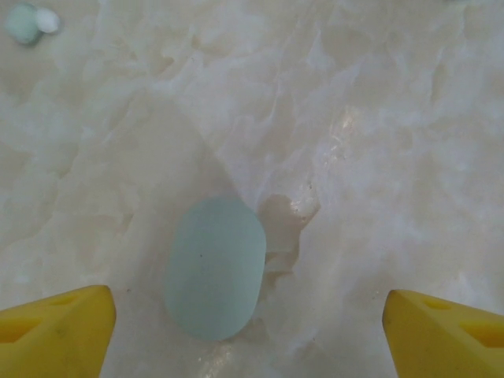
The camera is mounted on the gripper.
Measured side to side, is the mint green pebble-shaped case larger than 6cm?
Nope.
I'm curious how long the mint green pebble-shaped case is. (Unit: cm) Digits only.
5.9
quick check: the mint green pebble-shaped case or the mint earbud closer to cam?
mint green pebble-shaped case
